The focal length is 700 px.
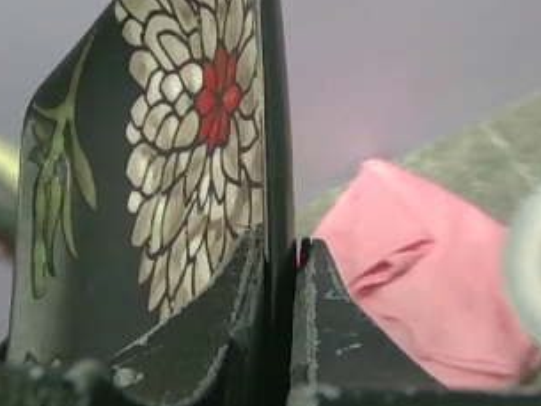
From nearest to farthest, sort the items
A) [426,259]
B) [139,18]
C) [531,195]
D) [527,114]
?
[139,18] < [531,195] < [426,259] < [527,114]

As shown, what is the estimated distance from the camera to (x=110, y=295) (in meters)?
0.23

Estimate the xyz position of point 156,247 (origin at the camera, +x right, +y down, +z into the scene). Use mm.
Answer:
(-33, 13, 210)

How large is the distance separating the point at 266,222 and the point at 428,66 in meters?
0.66

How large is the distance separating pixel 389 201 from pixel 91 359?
0.56 m

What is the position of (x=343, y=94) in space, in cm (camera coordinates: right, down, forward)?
(8.2, -12.2, 77.2)

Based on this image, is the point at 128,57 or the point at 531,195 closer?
the point at 128,57

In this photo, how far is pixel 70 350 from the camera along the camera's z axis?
0.806 feet

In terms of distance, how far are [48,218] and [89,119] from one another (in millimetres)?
43

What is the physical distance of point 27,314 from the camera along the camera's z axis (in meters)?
0.26

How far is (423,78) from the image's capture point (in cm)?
76.0

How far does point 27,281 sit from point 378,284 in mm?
481

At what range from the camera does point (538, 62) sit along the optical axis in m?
0.75

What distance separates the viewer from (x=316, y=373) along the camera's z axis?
0.257 feet

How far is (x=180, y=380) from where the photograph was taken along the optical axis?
0.249 ft

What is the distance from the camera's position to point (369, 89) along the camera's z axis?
769mm

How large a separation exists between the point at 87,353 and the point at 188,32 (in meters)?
0.11

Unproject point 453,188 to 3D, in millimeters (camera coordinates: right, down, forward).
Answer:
(200, -16, 749)

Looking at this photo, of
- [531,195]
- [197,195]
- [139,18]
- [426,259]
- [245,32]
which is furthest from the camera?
[426,259]

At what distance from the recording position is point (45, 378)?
35 mm

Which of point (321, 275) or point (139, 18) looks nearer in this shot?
point (321, 275)

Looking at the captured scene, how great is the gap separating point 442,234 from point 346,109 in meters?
0.19

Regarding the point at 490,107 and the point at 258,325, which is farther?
the point at 490,107
